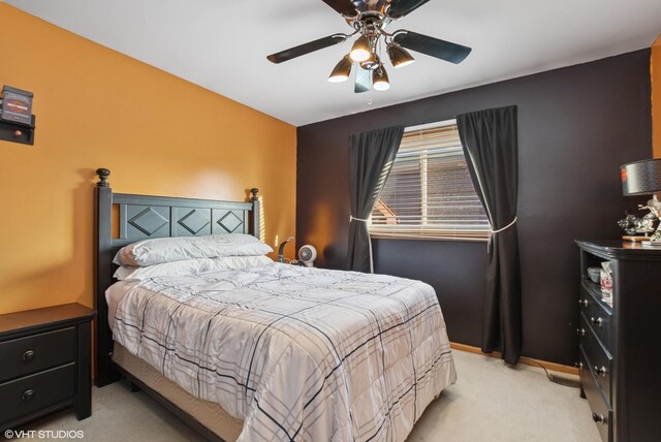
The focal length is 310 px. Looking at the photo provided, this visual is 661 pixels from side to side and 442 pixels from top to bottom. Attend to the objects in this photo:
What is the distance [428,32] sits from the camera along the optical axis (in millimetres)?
2238

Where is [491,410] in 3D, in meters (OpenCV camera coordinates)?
(1.08, 1.27, 2.09)

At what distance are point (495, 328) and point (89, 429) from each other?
3.14 m

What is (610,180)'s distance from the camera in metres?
2.50

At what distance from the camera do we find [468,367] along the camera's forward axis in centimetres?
274

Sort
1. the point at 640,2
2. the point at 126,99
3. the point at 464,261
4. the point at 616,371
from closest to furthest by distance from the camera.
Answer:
the point at 616,371, the point at 640,2, the point at 126,99, the point at 464,261

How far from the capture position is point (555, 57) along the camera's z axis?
253cm

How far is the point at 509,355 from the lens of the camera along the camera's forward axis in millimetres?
2713

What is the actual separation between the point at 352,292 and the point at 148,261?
1.54m

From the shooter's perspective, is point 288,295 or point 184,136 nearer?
point 288,295

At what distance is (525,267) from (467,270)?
19.5 inches

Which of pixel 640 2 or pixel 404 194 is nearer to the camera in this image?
pixel 640 2

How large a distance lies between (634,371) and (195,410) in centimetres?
218

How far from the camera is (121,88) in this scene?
2.56m

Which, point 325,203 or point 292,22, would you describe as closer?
point 292,22

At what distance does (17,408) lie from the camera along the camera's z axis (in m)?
1.74

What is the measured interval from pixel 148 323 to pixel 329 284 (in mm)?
1166

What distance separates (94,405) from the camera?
2109mm

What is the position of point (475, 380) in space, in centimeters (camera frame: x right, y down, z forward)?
(117, 128, 250)

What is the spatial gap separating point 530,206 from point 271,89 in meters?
2.74

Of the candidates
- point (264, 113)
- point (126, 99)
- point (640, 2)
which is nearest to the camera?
point (640, 2)

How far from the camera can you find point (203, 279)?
7.63 ft

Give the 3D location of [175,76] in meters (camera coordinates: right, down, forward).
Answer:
(-1.47, -1.36, 2.94)
